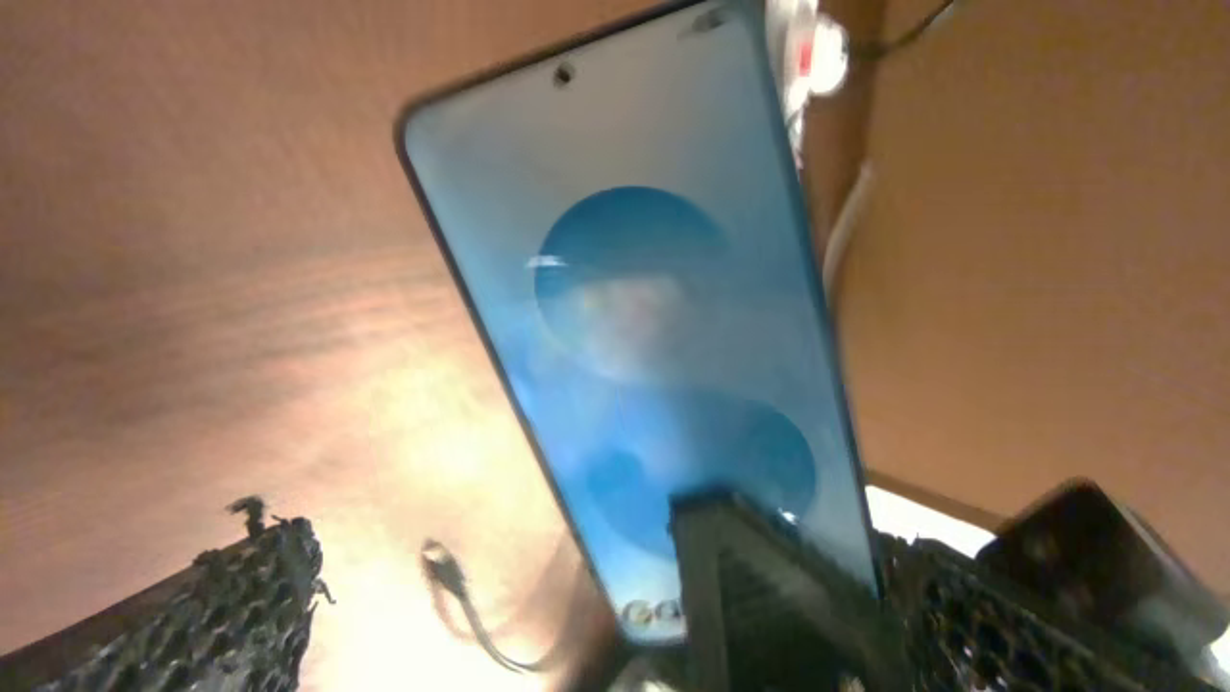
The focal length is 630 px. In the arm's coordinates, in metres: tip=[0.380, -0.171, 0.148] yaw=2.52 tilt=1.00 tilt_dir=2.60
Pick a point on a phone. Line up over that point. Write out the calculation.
Phone: pixel (600, 162)
Spot straight below the gripper: (128, 342)
Gap right in the picture ~ 0.040 m
Gap up in the picture ~ 0.054 m
Picture right, in the arm's axes = (cos(yaw), sin(yaw)) = (cos(2.52), sin(2.52)) = (-0.813, 0.582)
Picture up, in the arm's axes = (-sin(yaw), cos(yaw)) = (-0.582, -0.813)
Move = gap right * picture right + gap up * picture up = 0.040 * (-0.813, 0.582) + 0.054 * (-0.582, -0.813) = (-0.064, -0.021) m
Target = tip + move = (0.380, -0.171) + (-0.064, -0.021) = (0.316, -0.192) m
Length of the move = sqrt((-0.064)**2 + (-0.021)**2) = 0.067 m
Lined up before moving (within 0.02 m)? 0.067 >= 0.02, so no
